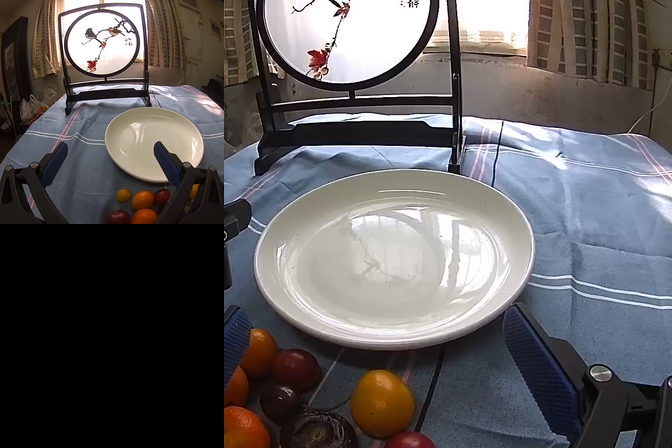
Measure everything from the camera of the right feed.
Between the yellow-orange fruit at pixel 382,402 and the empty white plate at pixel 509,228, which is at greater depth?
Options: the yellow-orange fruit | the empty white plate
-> the empty white plate
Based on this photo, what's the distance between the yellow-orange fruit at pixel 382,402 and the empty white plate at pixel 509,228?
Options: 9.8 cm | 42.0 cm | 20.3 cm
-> 20.3 cm
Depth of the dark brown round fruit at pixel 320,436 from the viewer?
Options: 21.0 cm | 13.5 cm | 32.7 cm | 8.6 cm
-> 13.5 cm
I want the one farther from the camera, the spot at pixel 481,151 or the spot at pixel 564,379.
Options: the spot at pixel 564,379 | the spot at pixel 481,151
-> the spot at pixel 481,151
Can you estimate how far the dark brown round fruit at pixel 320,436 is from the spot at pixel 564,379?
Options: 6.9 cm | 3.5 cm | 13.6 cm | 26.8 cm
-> 13.6 cm
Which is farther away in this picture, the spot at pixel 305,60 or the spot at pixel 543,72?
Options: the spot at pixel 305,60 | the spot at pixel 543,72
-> the spot at pixel 543,72
